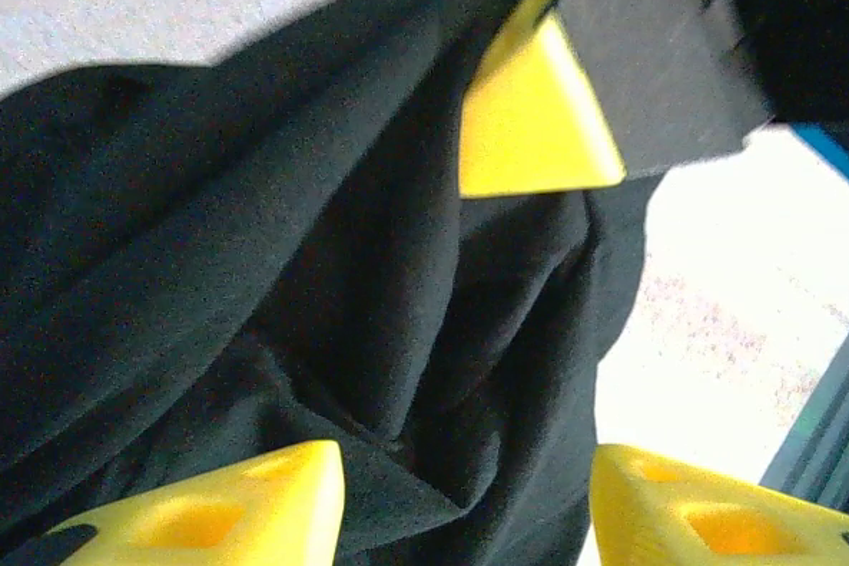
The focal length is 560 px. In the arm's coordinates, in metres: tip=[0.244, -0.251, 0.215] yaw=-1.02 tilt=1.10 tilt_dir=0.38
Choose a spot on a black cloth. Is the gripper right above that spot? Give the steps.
Black cloth: pixel (249, 268)
Going straight down, the gripper lands at: (369, 545)
Error right in the image ≈ -0.042 m
Error up in the image ≈ 0.038 m
Image right, in the arm's axes = (cos(yaw), sin(yaw)) = (cos(-1.02), sin(-1.02)) = (0.523, -0.852)
Image up, in the arm's axes = (-sin(yaw), cos(yaw)) = (0.852, 0.523)
Move = error right × image right + error up × image up = -0.042 × (0.523, -0.852) + 0.038 × (0.852, 0.523) = (0.010, 0.056) m
Goal = tip + move = (0.244, -0.251) + (0.010, 0.056) = (0.254, -0.195) m
Length of the move = √(0.010² + 0.056²) = 0.057 m
Lined up (within 0.02 m)? 0.057 ≥ 0.02, so no
